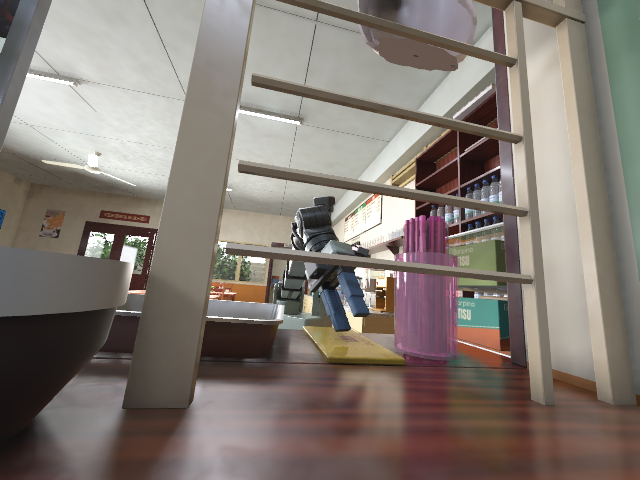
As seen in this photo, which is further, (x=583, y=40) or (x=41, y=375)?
(x=583, y=40)

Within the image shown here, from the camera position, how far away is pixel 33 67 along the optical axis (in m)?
2.454

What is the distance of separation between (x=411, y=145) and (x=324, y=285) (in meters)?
2.616

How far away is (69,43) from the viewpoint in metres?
2.158

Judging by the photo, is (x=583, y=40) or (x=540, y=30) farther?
(x=540, y=30)

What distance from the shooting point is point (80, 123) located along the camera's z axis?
334.0 cm

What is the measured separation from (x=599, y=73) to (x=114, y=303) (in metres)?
0.534

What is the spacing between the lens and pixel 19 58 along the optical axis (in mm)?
463

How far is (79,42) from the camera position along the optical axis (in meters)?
2.140

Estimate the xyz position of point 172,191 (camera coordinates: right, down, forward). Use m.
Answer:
(-0.110, -0.036, 0.188)

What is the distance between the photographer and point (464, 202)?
242 mm

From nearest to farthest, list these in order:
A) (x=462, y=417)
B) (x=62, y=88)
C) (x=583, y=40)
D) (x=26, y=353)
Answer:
1. (x=26, y=353)
2. (x=462, y=417)
3. (x=583, y=40)
4. (x=62, y=88)

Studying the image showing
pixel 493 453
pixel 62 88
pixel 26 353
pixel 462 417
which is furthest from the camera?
pixel 62 88

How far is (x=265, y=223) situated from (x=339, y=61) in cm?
518.3

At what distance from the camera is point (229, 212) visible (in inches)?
266.57

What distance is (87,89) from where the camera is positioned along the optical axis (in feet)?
8.841

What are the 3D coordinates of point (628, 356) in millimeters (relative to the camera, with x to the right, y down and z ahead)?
(304, 115, 248)

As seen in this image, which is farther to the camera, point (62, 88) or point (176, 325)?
point (62, 88)

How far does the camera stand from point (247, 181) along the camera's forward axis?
482.1 centimetres

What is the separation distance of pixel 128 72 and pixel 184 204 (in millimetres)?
3240

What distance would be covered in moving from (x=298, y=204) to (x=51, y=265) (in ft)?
19.361

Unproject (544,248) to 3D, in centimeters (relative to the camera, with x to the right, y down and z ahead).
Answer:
(30.2, 1.1, 33.9)

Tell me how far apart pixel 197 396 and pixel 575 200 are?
0.423 metres
